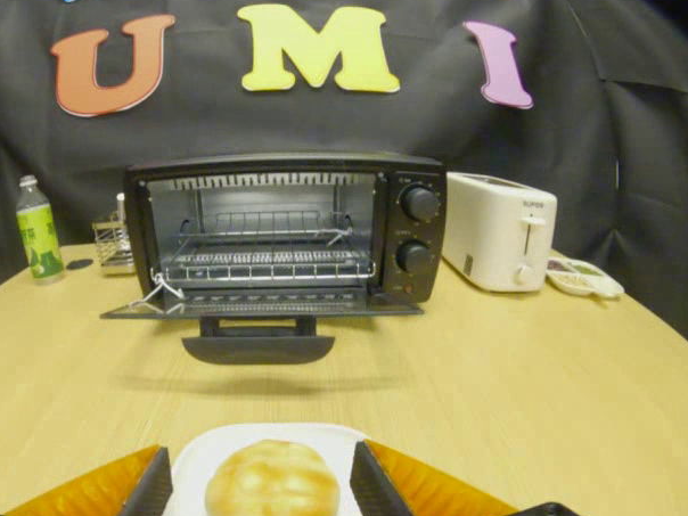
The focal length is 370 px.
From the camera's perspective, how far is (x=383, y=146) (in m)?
0.791

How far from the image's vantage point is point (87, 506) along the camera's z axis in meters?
0.065

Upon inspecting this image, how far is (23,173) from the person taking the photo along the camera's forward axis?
64.3 cm

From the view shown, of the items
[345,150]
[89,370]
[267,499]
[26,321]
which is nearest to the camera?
[267,499]

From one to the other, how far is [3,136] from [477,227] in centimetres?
104.7

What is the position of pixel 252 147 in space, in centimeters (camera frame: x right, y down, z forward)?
(-18.0, -27.4, 74.7)

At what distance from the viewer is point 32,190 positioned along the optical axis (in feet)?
1.437

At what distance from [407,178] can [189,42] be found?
687 mm

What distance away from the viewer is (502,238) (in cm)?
47.6

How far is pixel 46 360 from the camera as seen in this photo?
291mm

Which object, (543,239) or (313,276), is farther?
(543,239)

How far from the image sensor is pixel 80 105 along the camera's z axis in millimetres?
639

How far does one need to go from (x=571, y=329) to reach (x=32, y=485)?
0.591 metres

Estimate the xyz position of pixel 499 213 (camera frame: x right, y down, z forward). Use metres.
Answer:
(0.209, -0.074, 0.466)

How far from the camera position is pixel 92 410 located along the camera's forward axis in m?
0.230

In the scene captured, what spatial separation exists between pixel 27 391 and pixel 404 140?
0.836 m

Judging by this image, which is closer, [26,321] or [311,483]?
[311,483]

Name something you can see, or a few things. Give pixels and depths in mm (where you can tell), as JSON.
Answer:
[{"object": "white pop-up toaster", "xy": [500, 230], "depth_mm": 473}, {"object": "black toaster oven", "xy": [286, 230], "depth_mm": 571}, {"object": "green-labelled bottle", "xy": [40, 228], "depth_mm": 452}, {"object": "round golden bun", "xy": [271, 496], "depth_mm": 142}, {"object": "small wire holder", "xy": [113, 240]}, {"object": "small dish", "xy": [584, 278]}]
